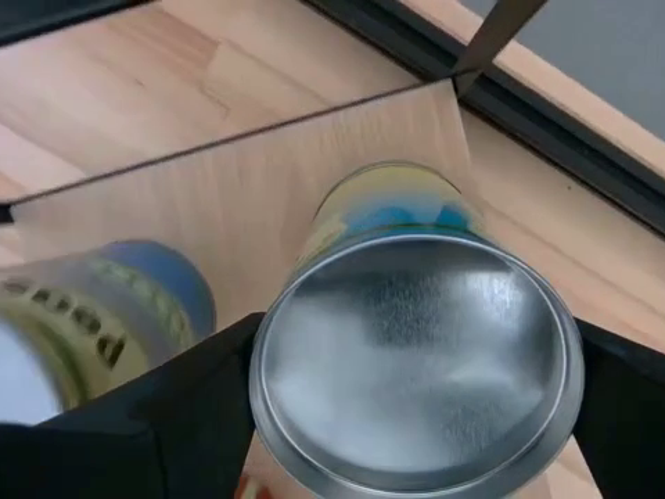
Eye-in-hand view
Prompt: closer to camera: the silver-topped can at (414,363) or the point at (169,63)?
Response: The silver-topped can at (414,363).

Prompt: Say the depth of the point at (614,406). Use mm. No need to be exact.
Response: 78 mm.

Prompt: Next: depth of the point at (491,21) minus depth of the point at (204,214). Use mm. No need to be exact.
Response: -90 mm.

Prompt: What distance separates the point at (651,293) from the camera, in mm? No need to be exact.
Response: 233 mm.

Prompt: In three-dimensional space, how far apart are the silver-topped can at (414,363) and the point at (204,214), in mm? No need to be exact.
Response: 143 mm.

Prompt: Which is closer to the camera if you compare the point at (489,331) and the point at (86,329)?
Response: The point at (489,331).

